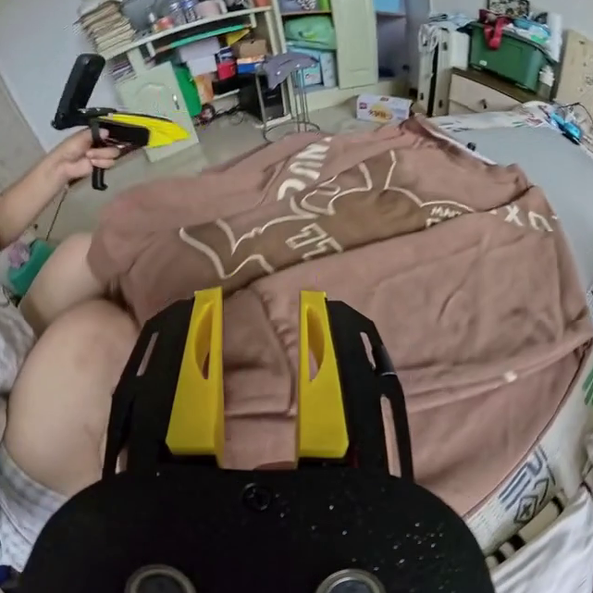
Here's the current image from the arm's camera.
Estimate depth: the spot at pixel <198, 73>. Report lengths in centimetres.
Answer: 157.8
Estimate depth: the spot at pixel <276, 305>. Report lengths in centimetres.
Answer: 29.0
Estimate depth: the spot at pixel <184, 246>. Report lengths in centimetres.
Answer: 34.7
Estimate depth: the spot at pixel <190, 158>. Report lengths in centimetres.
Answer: 175.3
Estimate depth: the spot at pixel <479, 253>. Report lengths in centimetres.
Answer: 31.4
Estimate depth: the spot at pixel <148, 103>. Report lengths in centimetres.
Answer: 136.9
